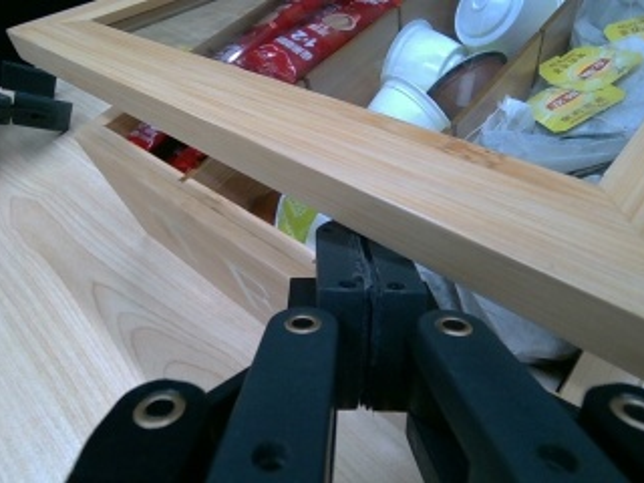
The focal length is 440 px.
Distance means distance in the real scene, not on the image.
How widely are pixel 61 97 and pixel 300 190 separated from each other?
0.395m

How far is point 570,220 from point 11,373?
0.253 meters

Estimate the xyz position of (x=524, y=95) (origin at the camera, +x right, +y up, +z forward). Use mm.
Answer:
(87, 62, 187)

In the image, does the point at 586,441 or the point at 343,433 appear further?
the point at 343,433

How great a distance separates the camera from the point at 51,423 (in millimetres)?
195

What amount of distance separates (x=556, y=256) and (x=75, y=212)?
296 mm

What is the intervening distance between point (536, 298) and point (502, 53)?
0.177 m

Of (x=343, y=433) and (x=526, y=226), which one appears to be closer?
(x=526, y=226)

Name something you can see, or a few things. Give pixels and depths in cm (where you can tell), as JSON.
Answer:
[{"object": "lid", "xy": [455, 192], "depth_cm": 8.4}, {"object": "tea box", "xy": [196, 242]}]

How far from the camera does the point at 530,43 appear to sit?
17.8 centimetres

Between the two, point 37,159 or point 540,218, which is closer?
point 540,218

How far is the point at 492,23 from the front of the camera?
20.6 centimetres

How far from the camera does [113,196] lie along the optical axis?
0.289 m

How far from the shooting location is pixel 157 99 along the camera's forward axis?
134 millimetres

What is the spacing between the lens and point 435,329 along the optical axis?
72 mm

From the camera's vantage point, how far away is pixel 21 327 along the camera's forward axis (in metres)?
0.233

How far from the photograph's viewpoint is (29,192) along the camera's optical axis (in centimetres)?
31.1

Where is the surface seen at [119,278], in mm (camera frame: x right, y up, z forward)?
(-113, -21, 242)
